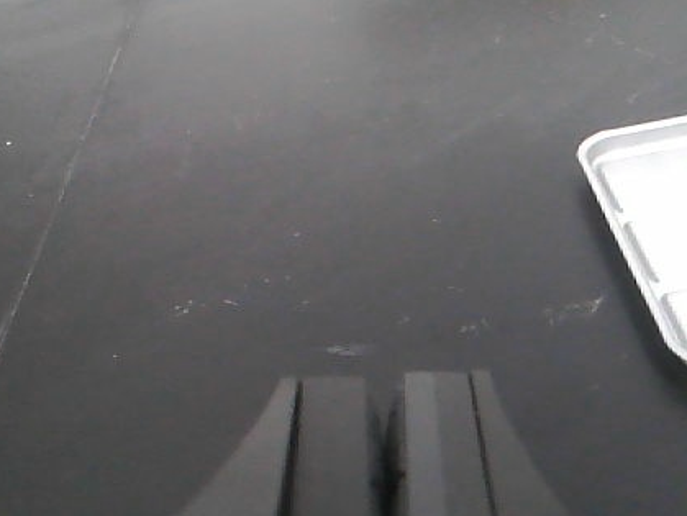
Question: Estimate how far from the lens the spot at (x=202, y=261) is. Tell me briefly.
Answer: Around 0.376 m.

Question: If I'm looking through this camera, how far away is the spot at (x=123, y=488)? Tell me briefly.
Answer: Roughly 0.288 m.

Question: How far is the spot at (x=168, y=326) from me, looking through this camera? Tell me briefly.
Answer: Maybe 0.347 m.

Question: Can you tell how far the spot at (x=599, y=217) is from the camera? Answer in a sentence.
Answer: I'd say 0.335 m.

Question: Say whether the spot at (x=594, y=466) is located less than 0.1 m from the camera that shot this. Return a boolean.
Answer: False

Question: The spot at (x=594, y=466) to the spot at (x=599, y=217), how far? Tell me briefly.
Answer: About 0.122 m, straight-line.

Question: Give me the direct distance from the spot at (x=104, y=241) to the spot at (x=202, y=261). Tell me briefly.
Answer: Close to 0.064 m.

